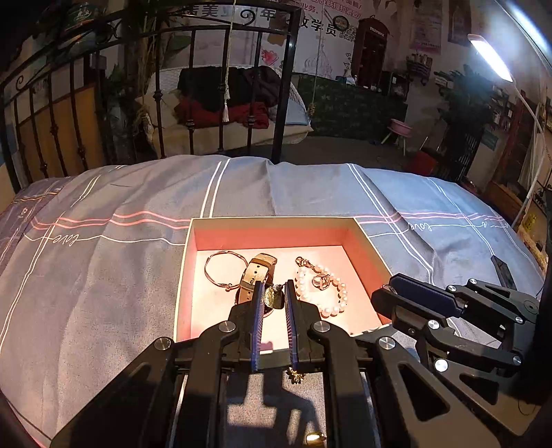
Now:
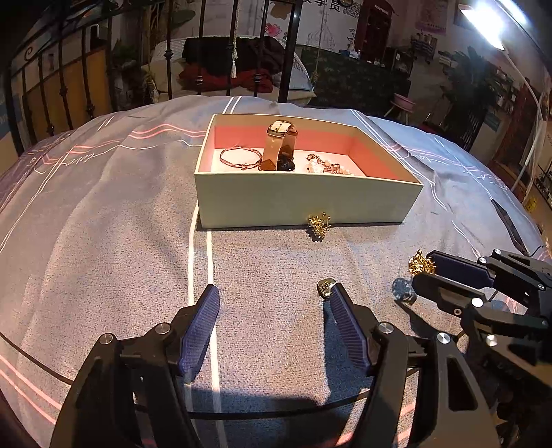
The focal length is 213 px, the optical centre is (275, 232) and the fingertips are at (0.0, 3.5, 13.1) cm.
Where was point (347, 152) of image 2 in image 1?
[340, 242]
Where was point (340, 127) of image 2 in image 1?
[332, 221]
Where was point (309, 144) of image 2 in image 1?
[299, 240]
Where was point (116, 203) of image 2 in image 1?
[104, 324]
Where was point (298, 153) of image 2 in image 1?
[287, 253]
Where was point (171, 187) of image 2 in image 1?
[154, 316]
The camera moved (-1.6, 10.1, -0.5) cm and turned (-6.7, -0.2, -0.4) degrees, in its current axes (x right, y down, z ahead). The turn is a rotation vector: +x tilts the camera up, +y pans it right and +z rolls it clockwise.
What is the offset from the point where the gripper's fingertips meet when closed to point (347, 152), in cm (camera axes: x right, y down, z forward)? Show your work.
Match in image 1: (340, 242)
Lens distortion: too large to triangulate
Depth by eye ≈ 28.6 cm
Right of the camera ≈ 10.6 cm
Down from the camera ≈ -11.9 cm
Offset = (right, down, depth) − fingertips = (10.6, -11.9, 28.6) − (0.0, 3.5, 13.1) = (10.6, -15.4, 15.5) cm
If I closed now, would that point be between the fingertips? no
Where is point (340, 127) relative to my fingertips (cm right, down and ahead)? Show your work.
Match in image 1: (332, 221)
Lens distortion: too large to triangulate
Depth by eye ≈ 25.7 cm
Right of the camera ≈ 9.0 cm
Down from the camera ≈ -14.4 cm
Offset = (right, down, depth) − fingertips = (9.0, -14.4, 25.7) − (0.0, 3.5, 13.1) = (9.0, -17.9, 12.6) cm
If I closed now, would that point be between the fingertips? no
